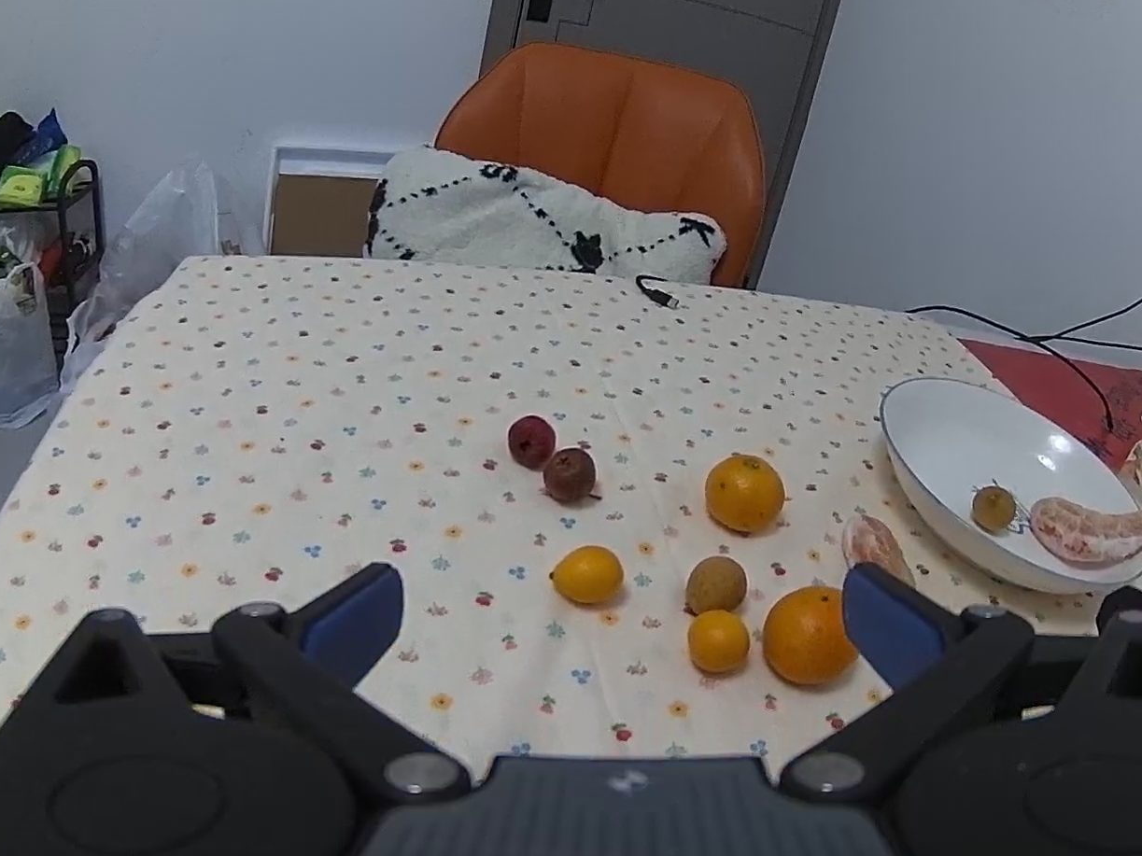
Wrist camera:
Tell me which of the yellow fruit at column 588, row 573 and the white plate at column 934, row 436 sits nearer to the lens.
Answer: the yellow fruit
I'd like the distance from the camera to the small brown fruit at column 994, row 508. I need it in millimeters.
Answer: 376 mm
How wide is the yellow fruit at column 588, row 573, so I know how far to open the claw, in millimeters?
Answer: 27 mm
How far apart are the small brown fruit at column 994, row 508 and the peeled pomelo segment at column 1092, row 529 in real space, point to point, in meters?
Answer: 0.072 m
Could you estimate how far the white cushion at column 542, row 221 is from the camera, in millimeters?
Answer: 896 mm
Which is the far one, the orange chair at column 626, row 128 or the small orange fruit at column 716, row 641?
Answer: the orange chair
